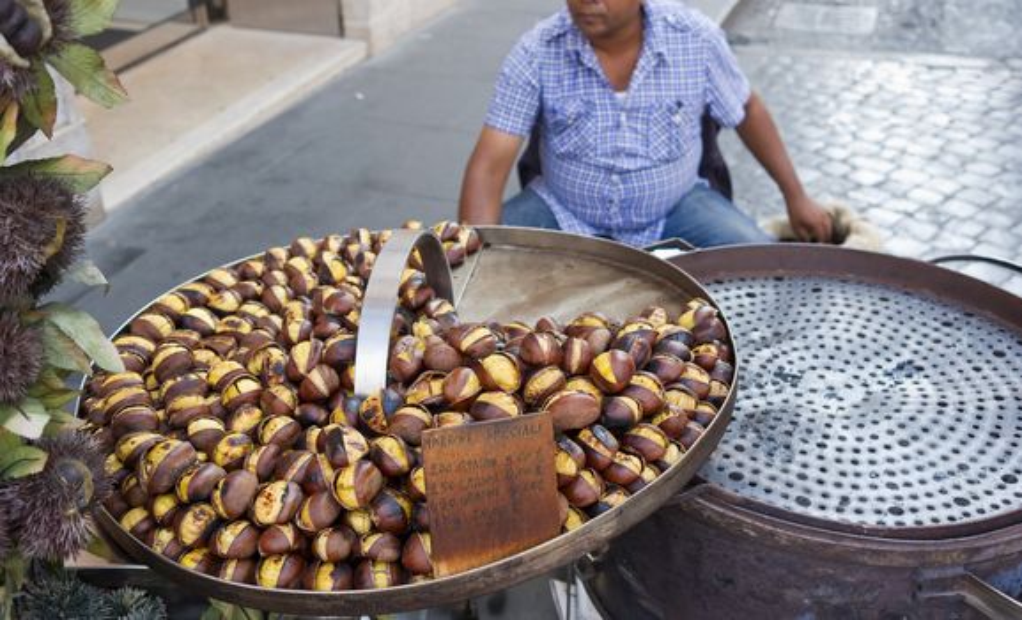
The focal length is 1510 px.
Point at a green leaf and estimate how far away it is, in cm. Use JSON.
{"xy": [84, 335], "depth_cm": 112.1}
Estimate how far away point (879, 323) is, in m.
1.58
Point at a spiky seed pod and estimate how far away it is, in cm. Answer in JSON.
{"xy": [61, 496], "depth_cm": 110.5}
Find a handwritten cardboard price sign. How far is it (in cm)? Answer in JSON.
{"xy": [489, 491], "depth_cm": 119.1}
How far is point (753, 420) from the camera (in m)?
1.46
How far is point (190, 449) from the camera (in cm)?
122.3
